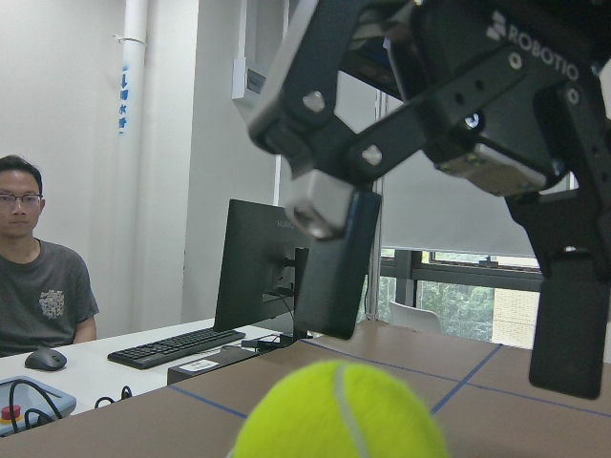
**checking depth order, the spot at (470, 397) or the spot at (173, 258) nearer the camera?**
spot at (470, 397)

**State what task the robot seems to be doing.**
It seems to be getting ready to pick up a tennis ball, or to have just let go of it.

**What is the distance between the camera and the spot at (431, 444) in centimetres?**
13

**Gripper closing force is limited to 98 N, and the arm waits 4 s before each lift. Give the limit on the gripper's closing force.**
98 N

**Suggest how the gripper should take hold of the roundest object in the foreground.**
Center the open fingers on either side of it and close gently so it doesn't roll away.

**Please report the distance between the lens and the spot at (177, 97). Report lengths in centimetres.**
244

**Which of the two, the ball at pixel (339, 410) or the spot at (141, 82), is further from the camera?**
spot at (141, 82)

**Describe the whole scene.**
A black robot gripper with two fingers hangs open over a brown work surface marked with blue lines, with a yellow-green tennis ball close to the camera. Behind it, a person in glasses and a dark T-shirt sits by a white desk holding a monitor, keyboard and mouse. The room has pale walls, and a window with a partly lowered blind is on the right.

